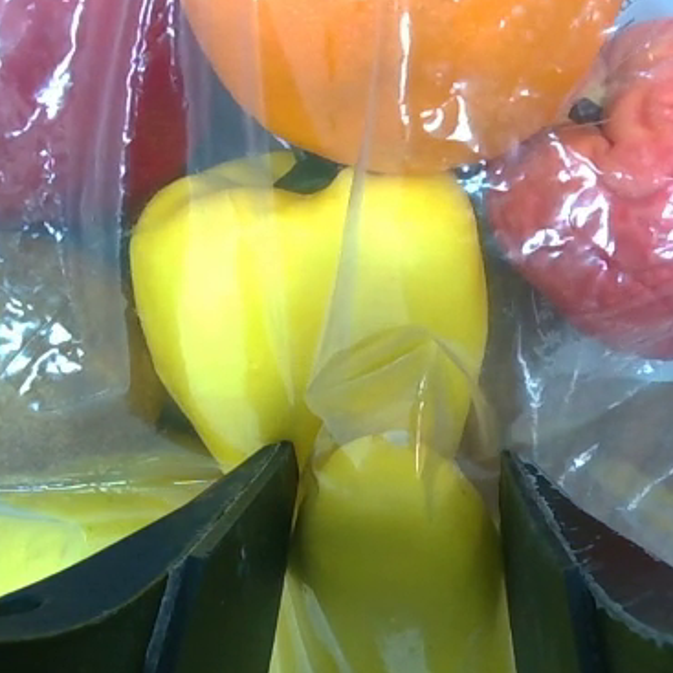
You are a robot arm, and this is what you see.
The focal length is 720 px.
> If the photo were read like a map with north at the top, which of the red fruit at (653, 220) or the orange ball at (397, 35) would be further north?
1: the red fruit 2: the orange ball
2
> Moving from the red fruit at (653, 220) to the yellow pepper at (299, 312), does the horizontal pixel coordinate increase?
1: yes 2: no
2
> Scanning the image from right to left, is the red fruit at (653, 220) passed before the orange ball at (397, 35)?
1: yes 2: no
1
